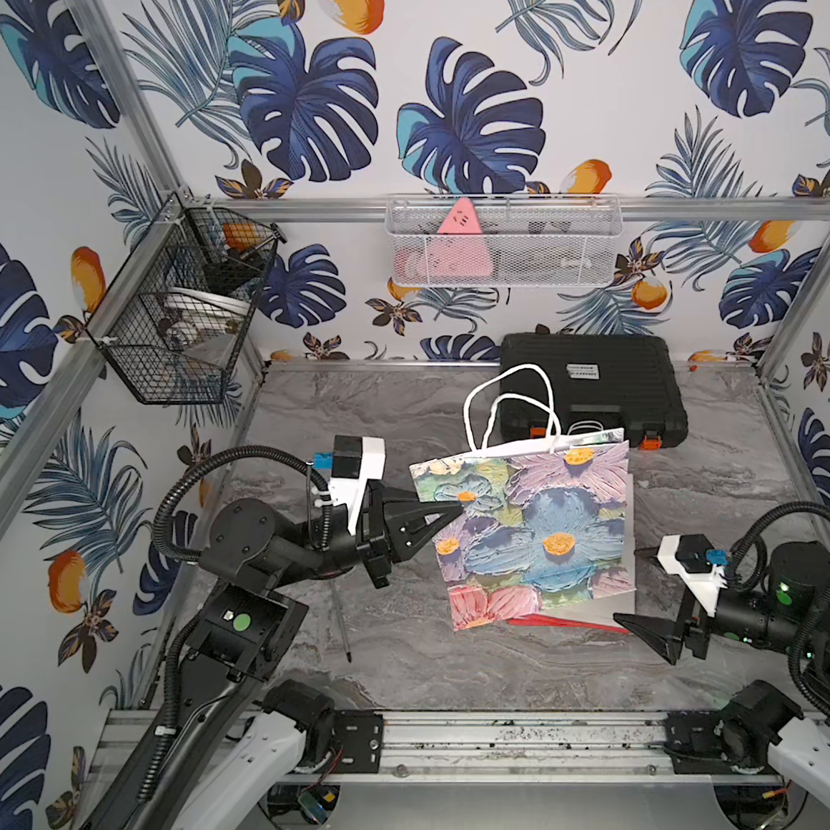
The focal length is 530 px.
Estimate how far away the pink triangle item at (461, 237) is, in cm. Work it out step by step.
Endpoints: (461, 197), (461, 277)
Physical size ≈ 13.3 cm
Size in pixels = 277 - 197 = 80 px
Depth = focal length * physical size / size in pixels = 530 * 13.3 / 80 = 88.1 cm
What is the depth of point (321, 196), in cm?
93.9
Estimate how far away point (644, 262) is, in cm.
107.0
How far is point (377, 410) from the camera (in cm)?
115.7
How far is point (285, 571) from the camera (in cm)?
49.6
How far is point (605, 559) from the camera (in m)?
0.62
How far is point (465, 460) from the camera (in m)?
0.51
